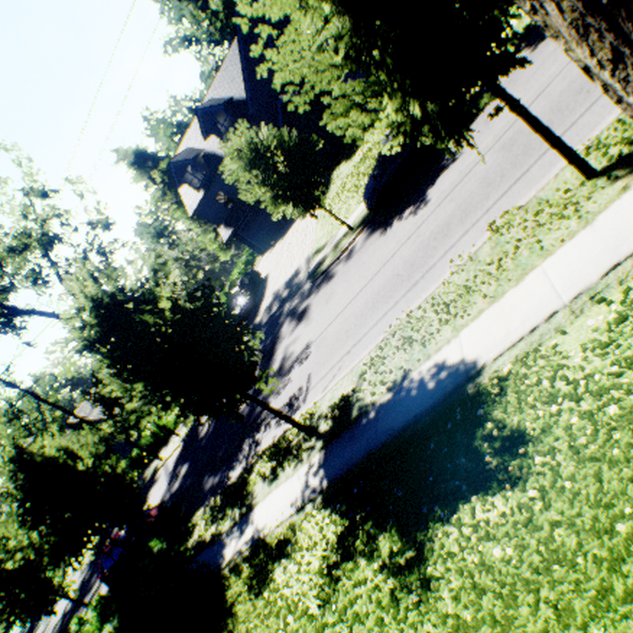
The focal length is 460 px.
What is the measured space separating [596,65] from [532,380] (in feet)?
16.8

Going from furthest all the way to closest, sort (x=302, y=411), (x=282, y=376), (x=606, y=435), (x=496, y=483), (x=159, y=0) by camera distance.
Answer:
(x=159, y=0) → (x=282, y=376) → (x=302, y=411) → (x=496, y=483) → (x=606, y=435)

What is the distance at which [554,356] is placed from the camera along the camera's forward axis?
579 cm

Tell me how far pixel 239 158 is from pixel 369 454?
46.1 feet

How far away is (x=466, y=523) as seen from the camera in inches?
209

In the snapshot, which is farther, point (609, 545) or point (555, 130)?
point (555, 130)

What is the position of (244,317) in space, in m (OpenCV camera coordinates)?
(-4.60, 0.04, 30.14)

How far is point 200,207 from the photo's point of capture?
39517 millimetres

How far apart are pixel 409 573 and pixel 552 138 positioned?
21.0 feet

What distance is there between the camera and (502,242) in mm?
8420

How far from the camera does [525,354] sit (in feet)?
20.5

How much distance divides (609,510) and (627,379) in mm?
1361

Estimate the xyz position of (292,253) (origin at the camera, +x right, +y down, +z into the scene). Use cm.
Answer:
(-149, -402, 2948)

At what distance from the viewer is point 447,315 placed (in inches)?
341

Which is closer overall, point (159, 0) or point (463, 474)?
point (463, 474)

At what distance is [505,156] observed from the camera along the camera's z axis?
1067 cm

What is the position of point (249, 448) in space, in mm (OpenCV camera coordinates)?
(-2207, 4371, 15484)

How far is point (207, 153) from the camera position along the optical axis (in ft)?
126

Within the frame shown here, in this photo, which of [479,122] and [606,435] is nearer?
[606,435]

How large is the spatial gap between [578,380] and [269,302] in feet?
78.5

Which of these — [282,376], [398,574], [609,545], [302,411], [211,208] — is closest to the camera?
[609,545]

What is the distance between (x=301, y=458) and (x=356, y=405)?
2110 mm

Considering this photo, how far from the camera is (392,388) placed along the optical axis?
8.99 meters
